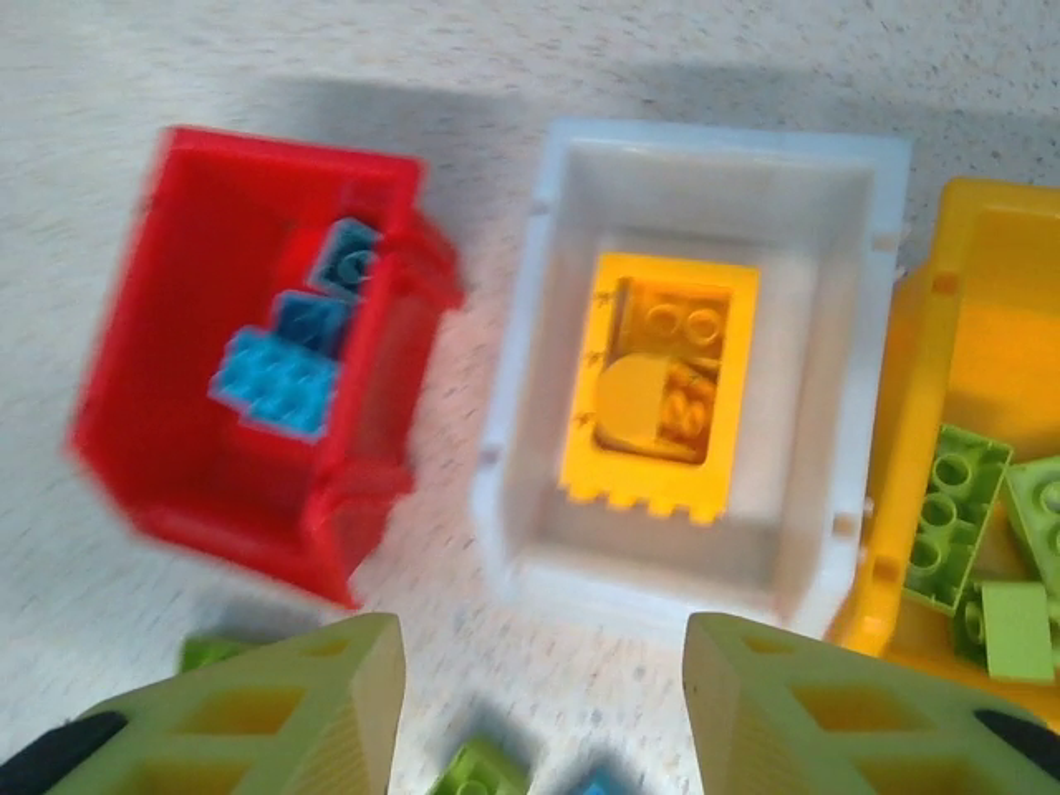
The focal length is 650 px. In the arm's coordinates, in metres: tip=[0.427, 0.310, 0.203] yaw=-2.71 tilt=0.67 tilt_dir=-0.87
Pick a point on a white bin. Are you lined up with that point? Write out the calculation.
White bin: at (713, 153)
Going straight down, the gripper lands at: (625, 571)
Error right in the picture ~ 0.037 m
Error up in the picture ~ 0.140 m
Picture right, in the arm's axes = (cos(yaw), sin(yaw)) = (cos(-2.71), sin(-2.71)) = (-0.908, -0.418)
Picture up, in the arm's axes = (-sin(yaw), cos(yaw)) = (0.418, -0.908)
Move = error right * picture right + error up * picture up = 0.037 * (-0.908, -0.418) + 0.140 * (0.418, -0.908) = (0.025, -0.143) m
Target = tip + move = (0.427, 0.310) + (0.025, -0.143) = (0.452, 0.167) m
Length of the move = sqrt(0.025**2 + (-0.143)**2) = 0.145 m
Lined up (within 0.02 m)? 0.145 >= 0.02, so no
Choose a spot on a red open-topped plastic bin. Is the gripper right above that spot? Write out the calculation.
Red open-topped plastic bin: at (184, 431)
Going straight down, the gripper lands at: (625, 571)
Error right in the picture ~ -0.205 m
Error up in the picture ~ 0.061 m
Picture right, in the arm's axes = (cos(yaw), sin(yaw)) = (cos(-2.71), sin(-2.71)) = (-0.908, -0.418)
Picture up, in the arm's axes = (-sin(yaw), cos(yaw)) = (0.418, -0.908)
Move = error right * picture right + error up * picture up = -0.205 * (-0.908, -0.418) + 0.061 * (0.418, -0.908) = (0.212, 0.030) m
Target = tip + move = (0.427, 0.310) + (0.212, 0.030) = (0.639, 0.340) m
Length of the move = sqrt(0.212**2 + 0.030**2) = 0.214 m
Lined up (within 0.02 m)? 0.214 >= 0.02, so no
